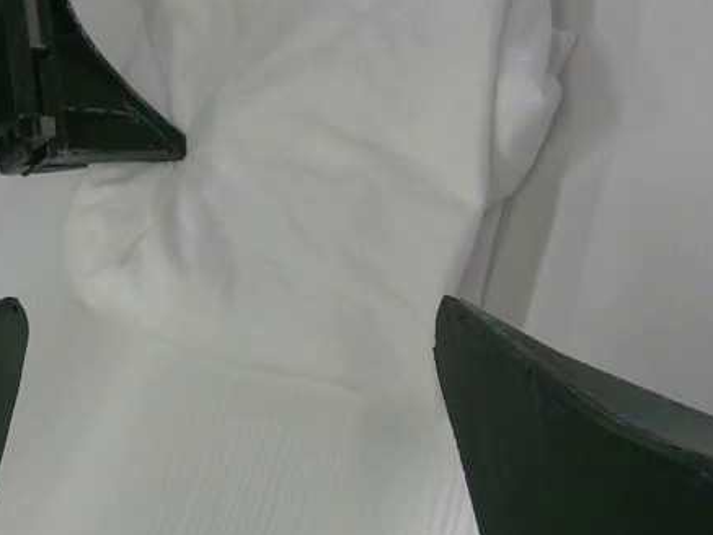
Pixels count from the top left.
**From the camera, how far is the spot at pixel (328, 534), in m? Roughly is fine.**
0.27m

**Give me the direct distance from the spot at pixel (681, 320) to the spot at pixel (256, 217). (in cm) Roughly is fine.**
19cm

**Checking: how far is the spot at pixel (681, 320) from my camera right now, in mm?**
231mm

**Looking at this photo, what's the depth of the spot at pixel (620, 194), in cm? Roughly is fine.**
25cm

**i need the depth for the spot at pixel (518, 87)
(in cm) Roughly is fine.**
29cm

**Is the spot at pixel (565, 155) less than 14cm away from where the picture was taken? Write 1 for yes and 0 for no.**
0

